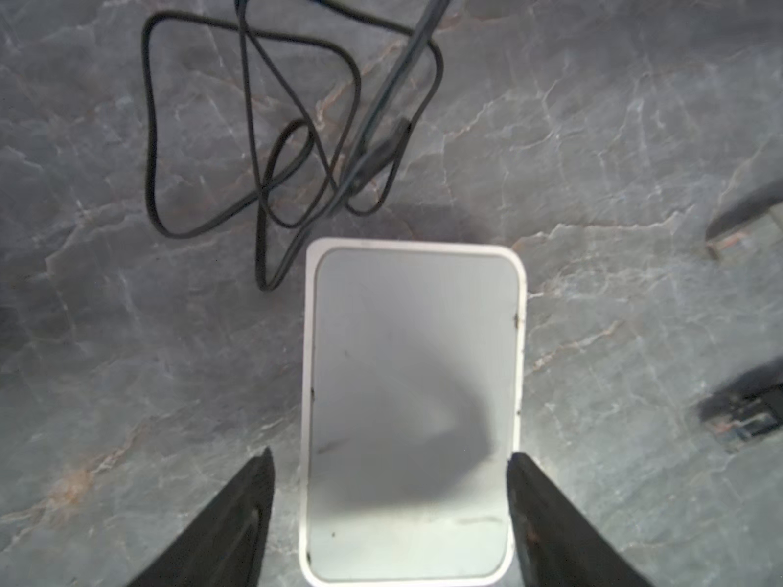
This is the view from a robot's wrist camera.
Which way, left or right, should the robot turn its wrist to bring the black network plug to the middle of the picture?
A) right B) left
A
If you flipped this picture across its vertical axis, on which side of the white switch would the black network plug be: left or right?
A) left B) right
A
